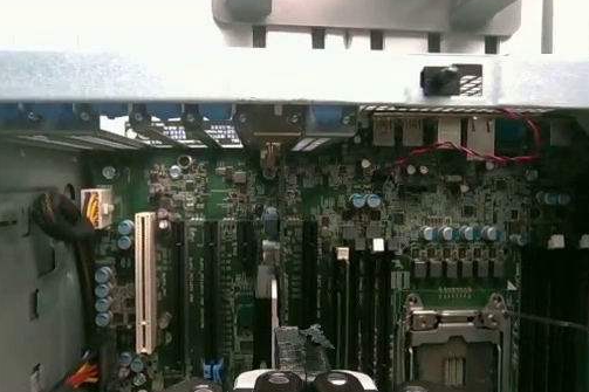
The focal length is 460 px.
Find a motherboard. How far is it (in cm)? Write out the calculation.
Position in the image: (378, 241)
Opposite edges: (96, 257), (520, 261)
Apparent size = sqrt((520 - 96)^2 + (261 - 257)^2) = 424 px
True size: about 27.3 cm
Distance = focal length * true size / apparent size = 460 * 27.3 / 424 = 29.6 cm
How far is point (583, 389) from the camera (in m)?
0.302
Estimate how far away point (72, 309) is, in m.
0.273
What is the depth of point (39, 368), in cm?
23.5
